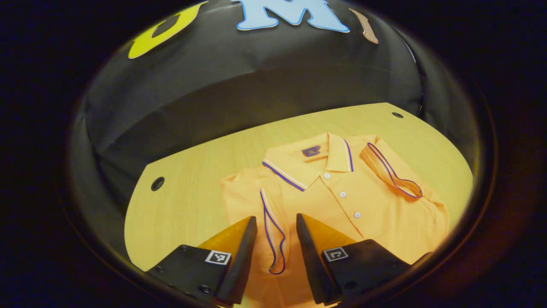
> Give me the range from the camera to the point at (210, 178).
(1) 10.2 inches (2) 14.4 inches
(1)
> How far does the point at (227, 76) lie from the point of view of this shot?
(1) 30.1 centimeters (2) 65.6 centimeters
(1)
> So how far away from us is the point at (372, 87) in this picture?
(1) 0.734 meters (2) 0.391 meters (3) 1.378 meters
(2)
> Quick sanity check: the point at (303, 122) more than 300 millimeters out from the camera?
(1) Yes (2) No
(1)
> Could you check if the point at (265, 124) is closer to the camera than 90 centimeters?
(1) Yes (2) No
(1)
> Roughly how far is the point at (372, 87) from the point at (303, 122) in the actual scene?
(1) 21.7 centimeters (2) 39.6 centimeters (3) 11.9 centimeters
(2)
